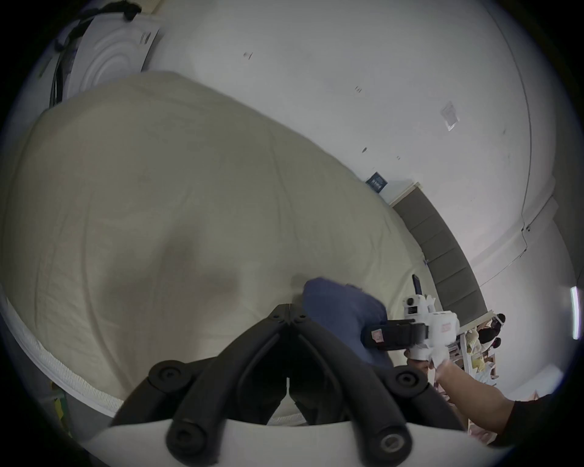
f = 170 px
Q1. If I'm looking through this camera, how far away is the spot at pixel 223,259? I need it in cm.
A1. 21.8

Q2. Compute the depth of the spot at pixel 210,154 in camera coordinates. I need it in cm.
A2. 32.0

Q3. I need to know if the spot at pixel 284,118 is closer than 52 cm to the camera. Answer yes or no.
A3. No

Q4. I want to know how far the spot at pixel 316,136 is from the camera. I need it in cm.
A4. 99.2

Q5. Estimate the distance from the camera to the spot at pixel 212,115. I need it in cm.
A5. 42.8

